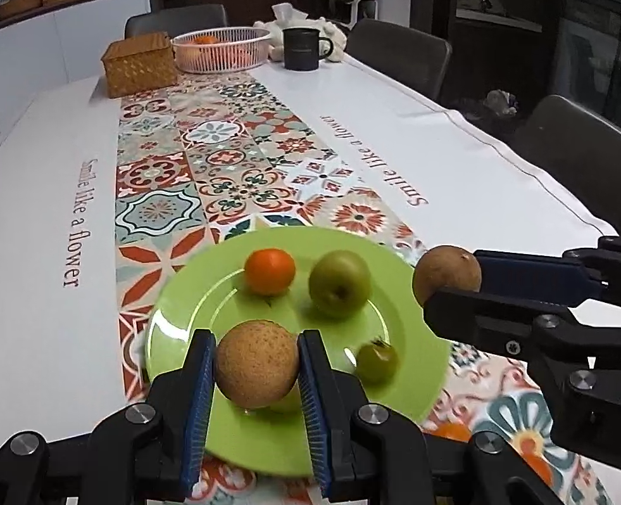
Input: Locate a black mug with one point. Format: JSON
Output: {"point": [303, 47]}
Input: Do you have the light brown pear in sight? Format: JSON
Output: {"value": true}
